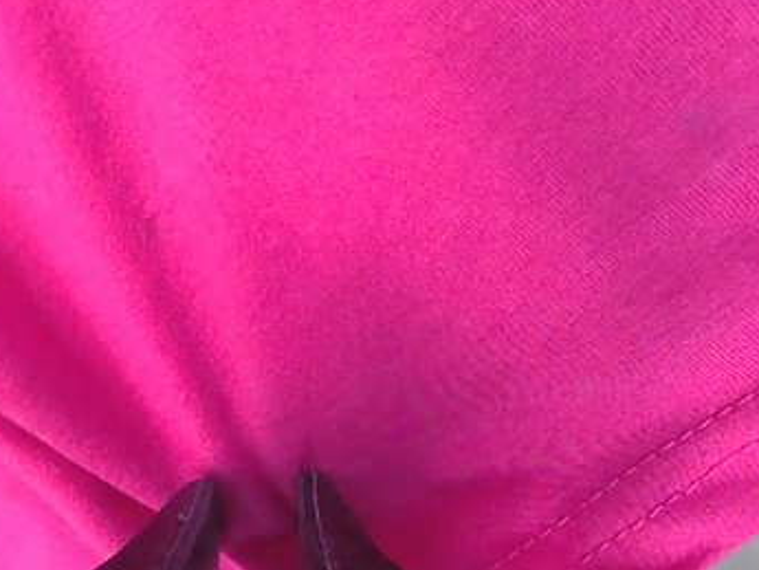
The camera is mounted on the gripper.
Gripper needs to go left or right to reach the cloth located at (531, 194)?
right
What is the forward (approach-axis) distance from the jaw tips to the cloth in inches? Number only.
0.2
